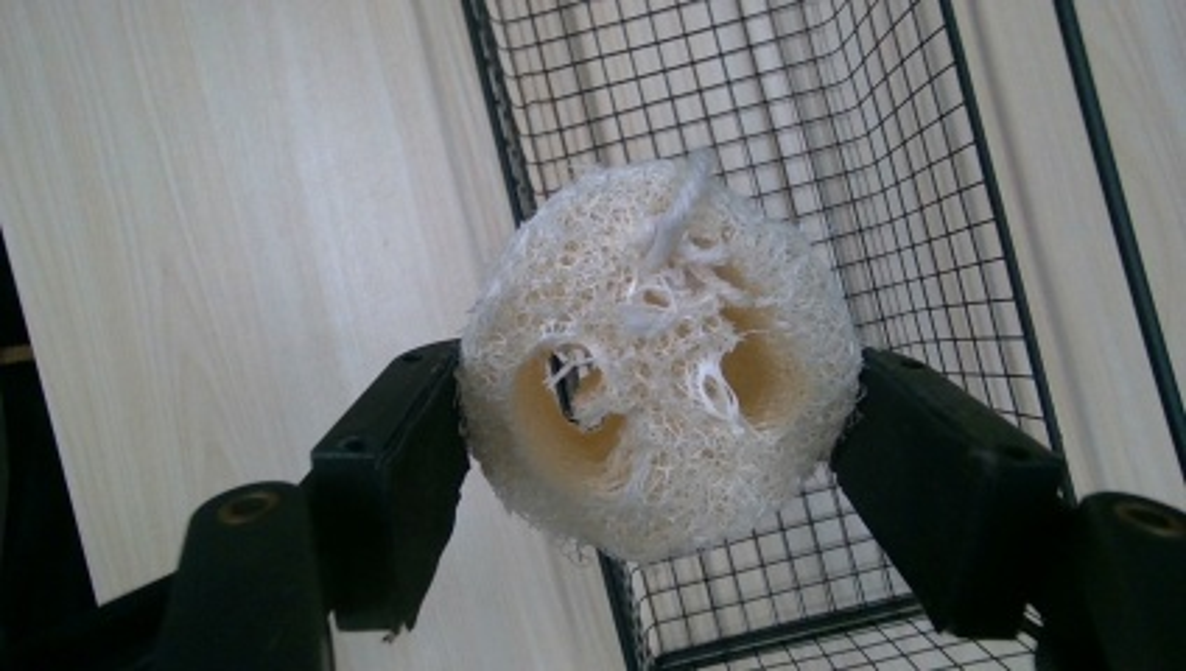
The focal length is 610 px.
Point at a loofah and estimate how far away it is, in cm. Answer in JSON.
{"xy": [655, 373], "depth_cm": 7.5}
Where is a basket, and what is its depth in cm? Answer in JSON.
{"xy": [818, 88], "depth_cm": 26.4}
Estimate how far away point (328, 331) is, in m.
0.273
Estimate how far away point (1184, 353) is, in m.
0.257
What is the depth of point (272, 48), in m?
0.275
